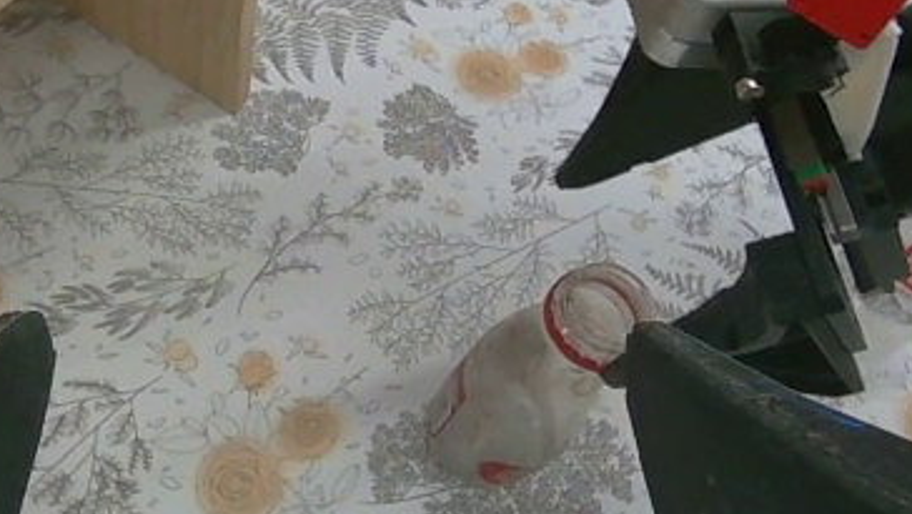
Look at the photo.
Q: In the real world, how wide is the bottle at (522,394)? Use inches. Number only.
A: 2.0
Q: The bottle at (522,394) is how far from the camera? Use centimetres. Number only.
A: 38.2
